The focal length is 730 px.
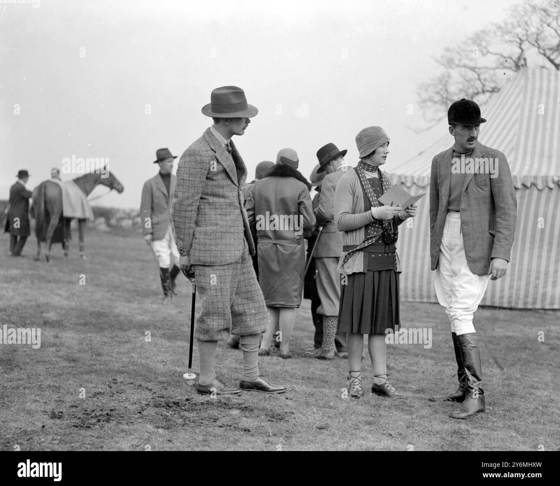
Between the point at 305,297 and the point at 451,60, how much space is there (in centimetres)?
1567

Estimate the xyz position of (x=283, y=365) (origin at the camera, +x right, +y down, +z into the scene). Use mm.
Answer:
(27, 1029, 6081)

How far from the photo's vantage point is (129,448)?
3.69 metres

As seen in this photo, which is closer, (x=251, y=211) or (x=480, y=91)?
(x=251, y=211)

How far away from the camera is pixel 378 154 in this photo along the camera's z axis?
4.88 meters

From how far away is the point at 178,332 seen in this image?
7534 millimetres

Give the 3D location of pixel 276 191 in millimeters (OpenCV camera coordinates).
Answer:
(-33, -456, 6469)

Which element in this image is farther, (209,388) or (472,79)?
(472,79)

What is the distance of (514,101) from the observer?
1117cm

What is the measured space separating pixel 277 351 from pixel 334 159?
6.11 ft

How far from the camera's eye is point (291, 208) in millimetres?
6438

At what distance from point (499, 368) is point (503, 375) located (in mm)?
282

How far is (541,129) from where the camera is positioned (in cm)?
1062

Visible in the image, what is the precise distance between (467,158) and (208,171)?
1675 mm

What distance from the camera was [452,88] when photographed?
20.9 m

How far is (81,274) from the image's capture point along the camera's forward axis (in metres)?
12.0

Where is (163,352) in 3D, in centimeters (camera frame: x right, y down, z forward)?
(-103, 96, 639)

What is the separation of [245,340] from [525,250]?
646 centimetres

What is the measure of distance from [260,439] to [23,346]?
10.4ft

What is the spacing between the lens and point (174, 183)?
9.61 meters
